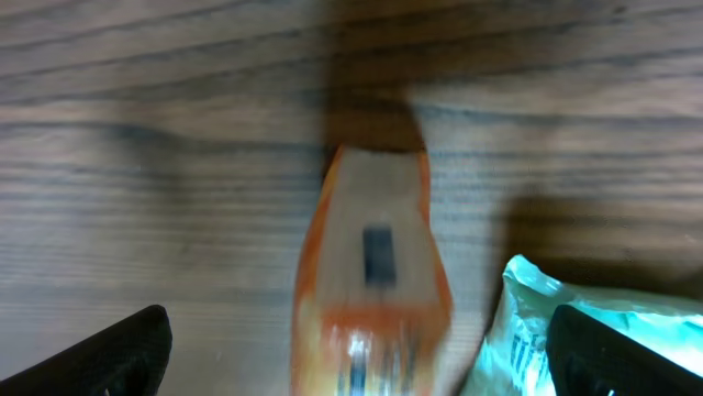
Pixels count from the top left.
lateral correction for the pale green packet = 9 cm to the right
